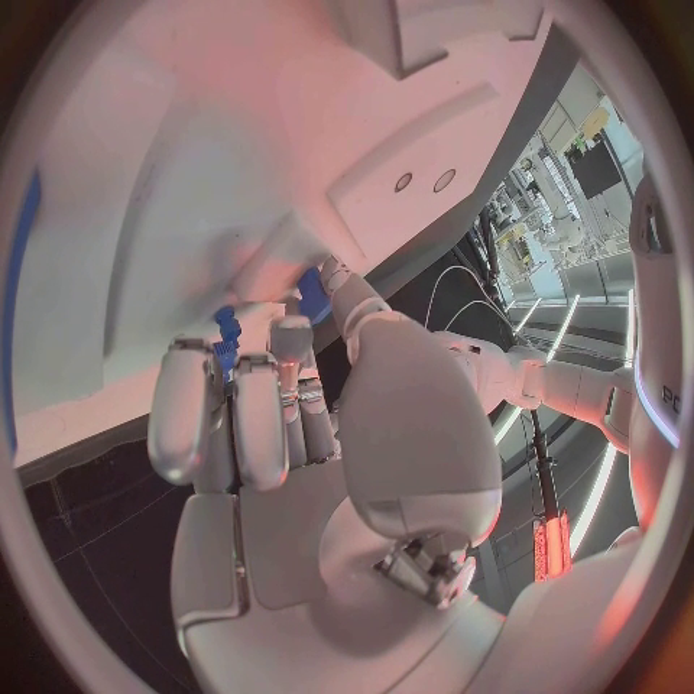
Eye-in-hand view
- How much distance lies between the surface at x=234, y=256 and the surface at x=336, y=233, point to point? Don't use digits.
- Seven centimetres.
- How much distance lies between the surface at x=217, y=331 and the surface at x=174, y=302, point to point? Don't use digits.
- Six centimetres.
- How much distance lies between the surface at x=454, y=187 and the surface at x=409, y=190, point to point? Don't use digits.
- Seven centimetres.
